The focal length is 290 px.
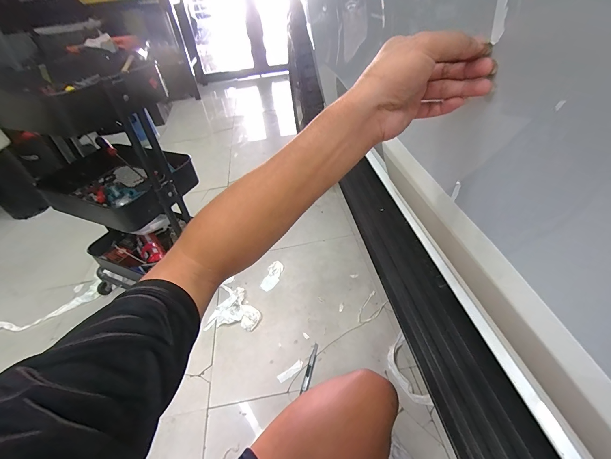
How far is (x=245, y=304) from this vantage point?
3.626 feet

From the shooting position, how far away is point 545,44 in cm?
108.9

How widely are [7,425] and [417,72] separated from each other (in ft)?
1.161

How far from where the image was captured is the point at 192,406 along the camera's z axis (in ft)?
2.793

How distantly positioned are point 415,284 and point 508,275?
0.343 meters

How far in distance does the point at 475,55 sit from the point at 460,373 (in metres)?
0.472

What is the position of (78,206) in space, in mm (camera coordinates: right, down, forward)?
(-663, -68, 853)

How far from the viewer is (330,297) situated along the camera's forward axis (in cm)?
110.0

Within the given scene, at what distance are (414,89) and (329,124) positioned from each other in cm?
7.9

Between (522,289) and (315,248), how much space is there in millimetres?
1035

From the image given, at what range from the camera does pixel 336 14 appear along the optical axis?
1.080 meters

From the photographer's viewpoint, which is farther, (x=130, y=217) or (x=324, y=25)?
(x=324, y=25)

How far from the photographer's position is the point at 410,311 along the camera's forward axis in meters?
0.590

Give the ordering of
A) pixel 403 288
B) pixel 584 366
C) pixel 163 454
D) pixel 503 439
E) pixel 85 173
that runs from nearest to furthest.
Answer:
1. pixel 584 366
2. pixel 503 439
3. pixel 403 288
4. pixel 163 454
5. pixel 85 173

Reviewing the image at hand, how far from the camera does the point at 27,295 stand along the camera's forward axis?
53.01 inches

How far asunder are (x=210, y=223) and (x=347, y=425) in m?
0.426

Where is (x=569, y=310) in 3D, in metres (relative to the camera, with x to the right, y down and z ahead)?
(0.481, 0.147, 0.531)

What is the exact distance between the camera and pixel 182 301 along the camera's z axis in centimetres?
27.5

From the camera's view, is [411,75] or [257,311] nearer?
[411,75]

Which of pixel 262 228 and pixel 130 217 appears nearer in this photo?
pixel 262 228

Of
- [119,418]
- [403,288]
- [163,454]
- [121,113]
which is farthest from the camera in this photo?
[163,454]

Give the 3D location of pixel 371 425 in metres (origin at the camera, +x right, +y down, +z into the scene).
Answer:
(0.114, 0.335, 0.500)

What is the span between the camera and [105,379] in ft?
0.659
